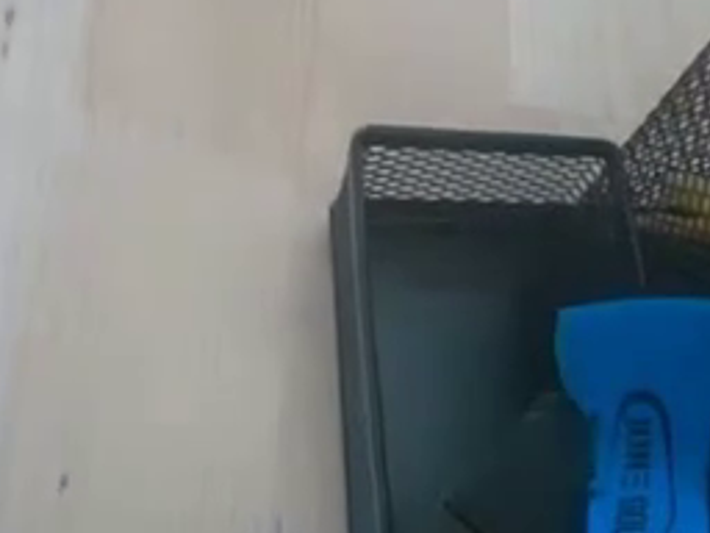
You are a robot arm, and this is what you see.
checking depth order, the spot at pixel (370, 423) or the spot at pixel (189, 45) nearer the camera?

spot at pixel (370, 423)

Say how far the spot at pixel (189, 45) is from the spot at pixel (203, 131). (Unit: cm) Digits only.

2.0

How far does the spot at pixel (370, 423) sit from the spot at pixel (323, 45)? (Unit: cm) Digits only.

9.5

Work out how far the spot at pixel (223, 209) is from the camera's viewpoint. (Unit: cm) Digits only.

19.3

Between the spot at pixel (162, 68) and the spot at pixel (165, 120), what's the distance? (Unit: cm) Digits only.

1.2

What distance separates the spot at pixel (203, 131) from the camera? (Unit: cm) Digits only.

19.8

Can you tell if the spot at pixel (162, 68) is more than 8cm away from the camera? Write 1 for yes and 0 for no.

1

